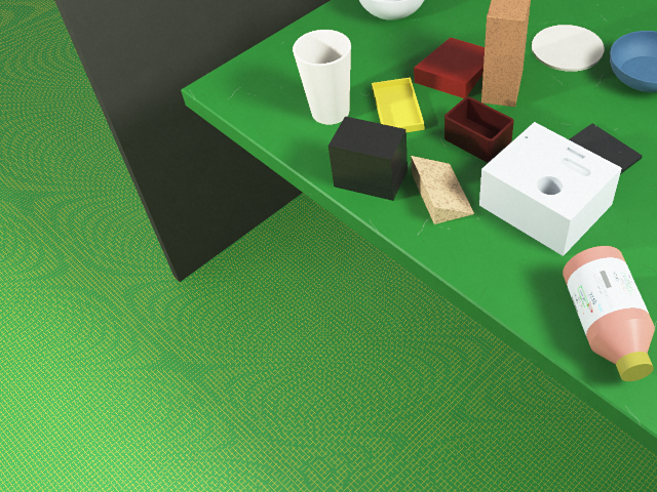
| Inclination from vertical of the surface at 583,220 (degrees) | 0 |
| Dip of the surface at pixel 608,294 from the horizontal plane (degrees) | 16 |
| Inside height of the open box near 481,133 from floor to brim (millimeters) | 32 |
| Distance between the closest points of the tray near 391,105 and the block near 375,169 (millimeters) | 47 |
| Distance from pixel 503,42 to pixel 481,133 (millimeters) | 109 |
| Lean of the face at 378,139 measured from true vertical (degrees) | 90 |
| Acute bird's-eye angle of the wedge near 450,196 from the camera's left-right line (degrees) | 76 |
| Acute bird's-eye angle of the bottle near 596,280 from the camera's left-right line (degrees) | 83 |
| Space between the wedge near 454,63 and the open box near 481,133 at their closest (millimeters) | 37 |
